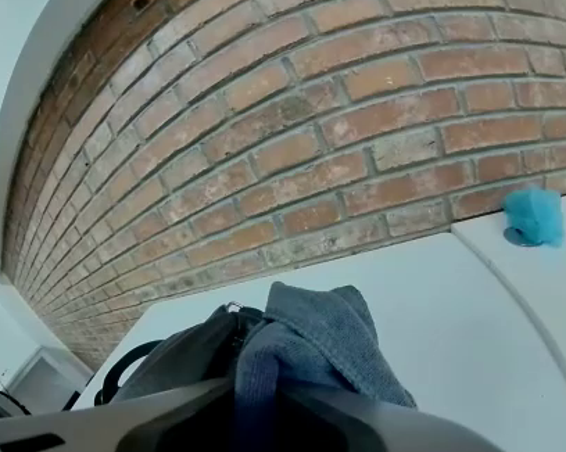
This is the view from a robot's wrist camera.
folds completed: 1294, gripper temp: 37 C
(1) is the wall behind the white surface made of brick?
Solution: Yes, it's a brick wall.
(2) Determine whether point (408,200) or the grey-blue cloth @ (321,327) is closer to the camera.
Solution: The grey-blue cloth @ (321,327) is closer.
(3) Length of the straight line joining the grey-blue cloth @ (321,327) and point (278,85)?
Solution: About 35.3 centimetres apart.
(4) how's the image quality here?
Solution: Slightly soft, with wide-angle distortion.
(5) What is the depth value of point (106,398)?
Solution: Approximately 18.5 centimetres.
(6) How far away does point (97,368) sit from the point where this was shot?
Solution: Point (97,368) sits about 110.6 centimetres away.
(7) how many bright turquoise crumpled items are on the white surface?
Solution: There is one, over at the right edge.
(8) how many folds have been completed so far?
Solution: 1294 folds have been completed.
